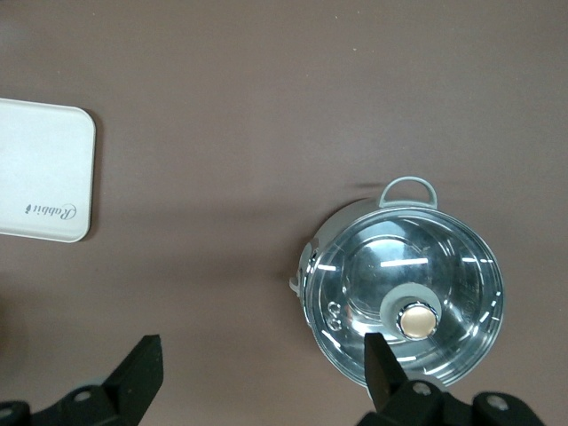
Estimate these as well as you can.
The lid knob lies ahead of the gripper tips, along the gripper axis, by 0.195 meters.
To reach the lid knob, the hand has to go right.
